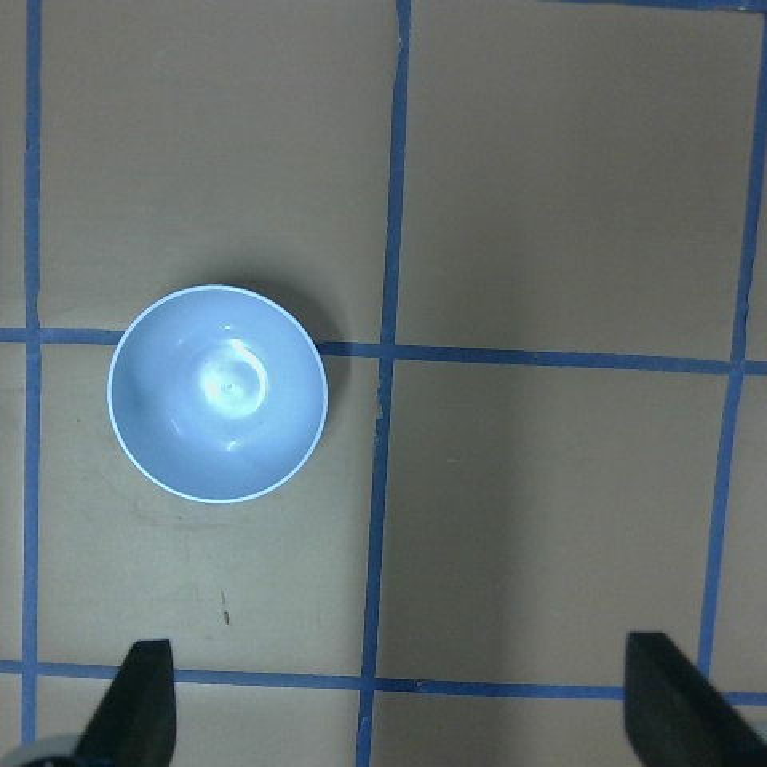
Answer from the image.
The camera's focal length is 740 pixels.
<question>How wide does the blue bowl at column 216, row 374 measure? (Unit: mm)</question>
<answer>134 mm</answer>
<question>Estimate the camera's range to the blue bowl at column 216, row 374. (Unit: mm)</question>
<answer>504 mm</answer>
